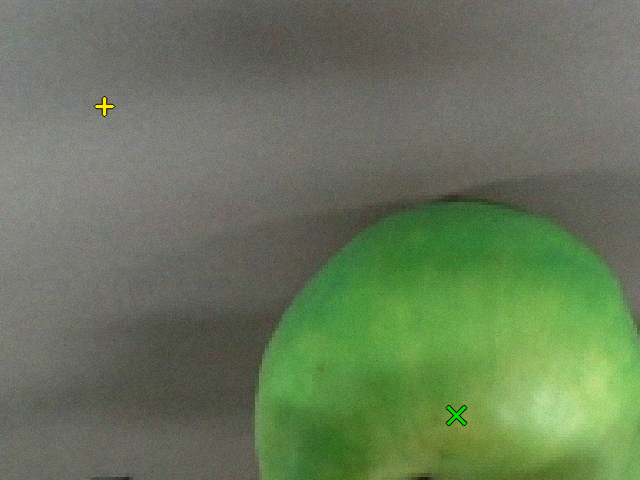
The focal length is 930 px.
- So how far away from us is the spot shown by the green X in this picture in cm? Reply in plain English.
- The estimated depth of the spot shown by the green X from the camera is 15.8 centimeters.
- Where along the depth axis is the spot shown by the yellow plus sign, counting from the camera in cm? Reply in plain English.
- The spot shown by the yellow plus sign is at a depth of 21.7 centimeters.
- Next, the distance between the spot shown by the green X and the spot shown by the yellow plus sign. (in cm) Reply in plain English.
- As the crow flies, the spot shown by the green X to the spot shown by the yellow plus sign is 11.0 centimeters.
